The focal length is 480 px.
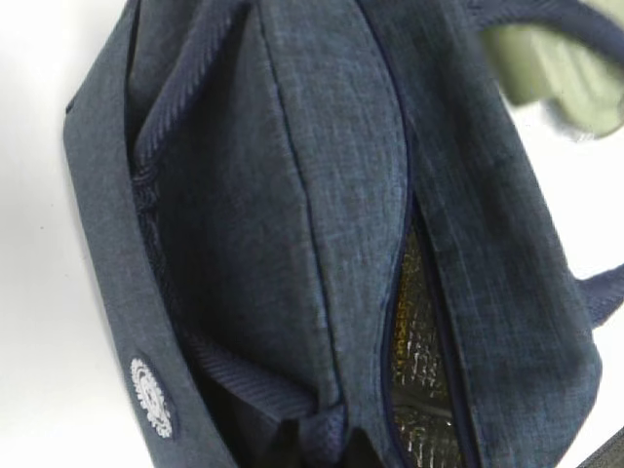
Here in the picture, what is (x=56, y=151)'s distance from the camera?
0.943ft

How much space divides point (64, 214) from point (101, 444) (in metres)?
0.13

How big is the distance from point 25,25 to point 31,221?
12.1 centimetres

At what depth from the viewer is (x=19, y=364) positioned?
0.856 ft

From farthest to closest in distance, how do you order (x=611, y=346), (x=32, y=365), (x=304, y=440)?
(x=611, y=346) > (x=32, y=365) > (x=304, y=440)

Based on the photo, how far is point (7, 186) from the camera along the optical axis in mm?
278

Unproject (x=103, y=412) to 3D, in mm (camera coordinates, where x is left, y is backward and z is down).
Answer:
(117, -272, 109)

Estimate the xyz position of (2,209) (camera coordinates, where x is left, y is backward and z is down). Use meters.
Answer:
(0.176, -0.276, -0.005)

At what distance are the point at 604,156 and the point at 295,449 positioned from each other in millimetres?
393

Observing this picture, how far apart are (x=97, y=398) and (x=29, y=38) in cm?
21.8

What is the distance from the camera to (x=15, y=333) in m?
0.26

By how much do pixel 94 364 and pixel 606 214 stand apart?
391 mm

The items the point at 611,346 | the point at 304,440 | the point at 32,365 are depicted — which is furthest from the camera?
the point at 611,346

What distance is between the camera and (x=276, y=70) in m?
0.12

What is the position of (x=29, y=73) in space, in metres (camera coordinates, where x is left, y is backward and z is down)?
(0.170, -0.291, -0.087)

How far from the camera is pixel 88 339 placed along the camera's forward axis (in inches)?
10.63

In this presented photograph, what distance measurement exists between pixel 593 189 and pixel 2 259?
42.4 cm

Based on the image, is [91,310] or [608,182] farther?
[608,182]

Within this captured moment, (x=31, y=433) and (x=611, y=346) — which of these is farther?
(x=611, y=346)

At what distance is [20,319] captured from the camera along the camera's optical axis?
0.26m

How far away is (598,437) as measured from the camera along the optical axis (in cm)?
35.0

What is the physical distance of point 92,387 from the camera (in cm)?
27.1

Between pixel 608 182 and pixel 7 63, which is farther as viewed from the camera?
pixel 608 182
